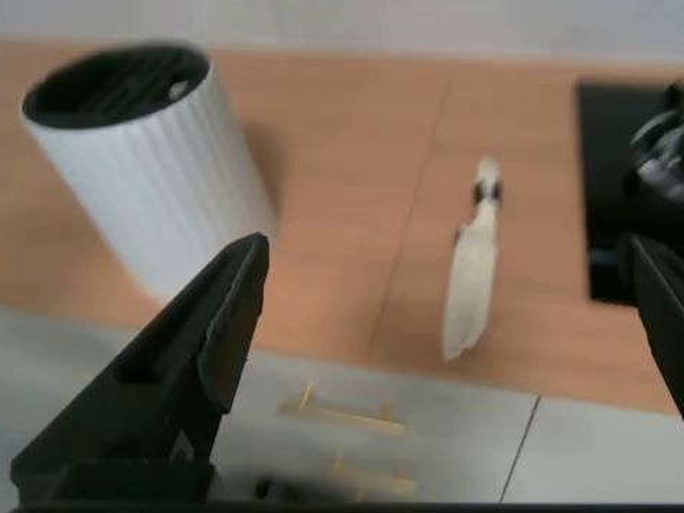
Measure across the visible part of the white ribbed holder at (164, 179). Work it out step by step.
Real size ≈ 14.1 cm
Edge pixels: (87, 211), (247, 146)
Size in the image = sqrt((247 - 87)^2 + (211 - 146)^2) = 173 px
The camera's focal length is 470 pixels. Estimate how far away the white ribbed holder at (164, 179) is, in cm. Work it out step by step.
Distance = focal length * real size / size in the image = 470 * 14.1 / 173 = 38.3 cm
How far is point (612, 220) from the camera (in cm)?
49.0
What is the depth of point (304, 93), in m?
0.69
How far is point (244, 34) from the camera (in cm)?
85.2
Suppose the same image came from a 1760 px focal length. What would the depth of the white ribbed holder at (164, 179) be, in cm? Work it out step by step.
Distance = focal length * real size / size in the image = 1760 * 14.1 / 173 = 143.4 cm
